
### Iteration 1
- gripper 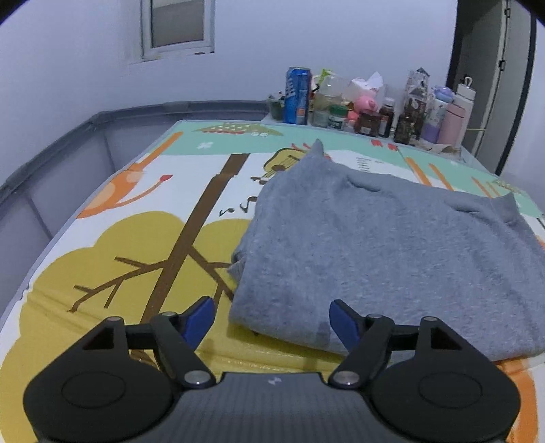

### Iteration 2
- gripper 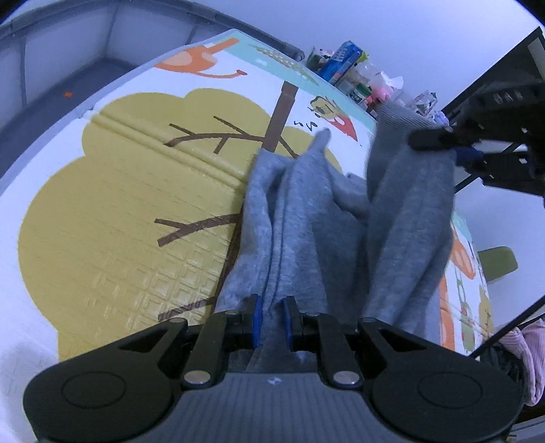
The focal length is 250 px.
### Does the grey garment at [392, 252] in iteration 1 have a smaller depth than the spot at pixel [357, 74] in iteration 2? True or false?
true

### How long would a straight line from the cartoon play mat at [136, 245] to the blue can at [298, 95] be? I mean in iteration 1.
approx. 52.2 cm

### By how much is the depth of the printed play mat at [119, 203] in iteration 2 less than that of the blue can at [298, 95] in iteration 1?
39.2 cm

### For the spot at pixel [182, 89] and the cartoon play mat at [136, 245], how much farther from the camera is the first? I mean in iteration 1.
approx. 97.8 cm

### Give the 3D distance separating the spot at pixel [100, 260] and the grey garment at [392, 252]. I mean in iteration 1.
approx. 33.6 cm

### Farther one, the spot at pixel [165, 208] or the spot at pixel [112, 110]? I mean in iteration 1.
the spot at pixel [112, 110]

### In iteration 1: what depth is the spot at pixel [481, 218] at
approx. 31.0 cm

